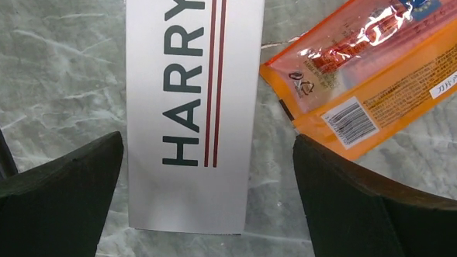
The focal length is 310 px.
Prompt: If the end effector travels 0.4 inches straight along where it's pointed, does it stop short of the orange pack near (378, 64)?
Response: yes

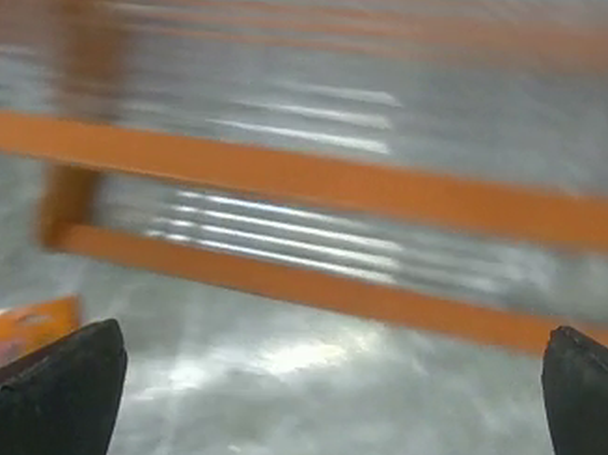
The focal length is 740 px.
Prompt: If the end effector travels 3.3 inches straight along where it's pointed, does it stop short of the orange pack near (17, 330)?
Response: yes

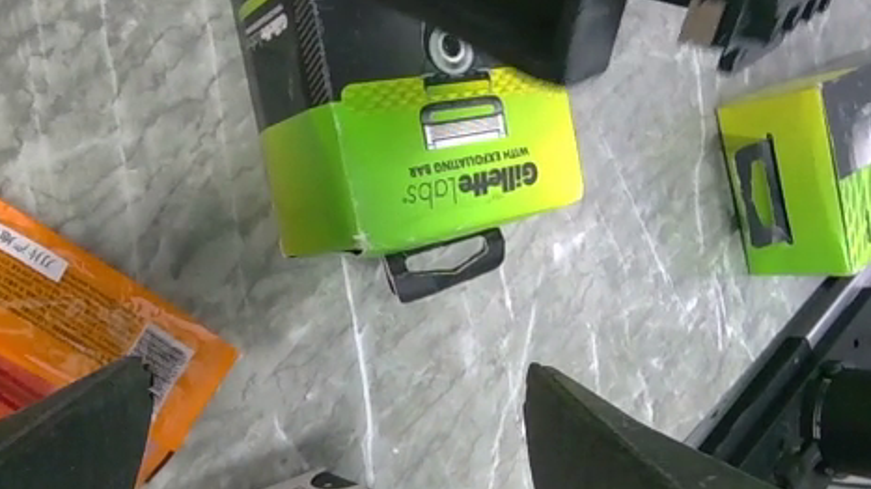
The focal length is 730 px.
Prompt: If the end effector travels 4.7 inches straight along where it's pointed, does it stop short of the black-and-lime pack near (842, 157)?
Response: yes

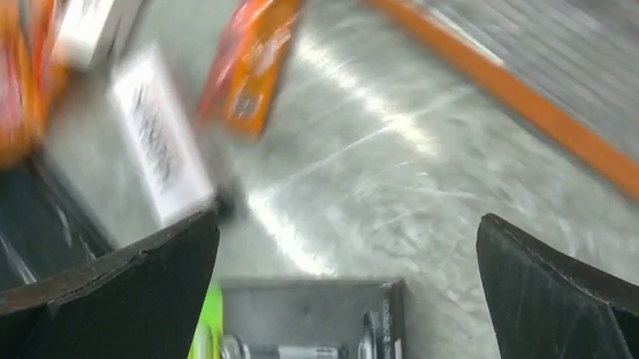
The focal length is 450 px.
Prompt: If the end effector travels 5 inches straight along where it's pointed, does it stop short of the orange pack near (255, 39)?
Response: yes

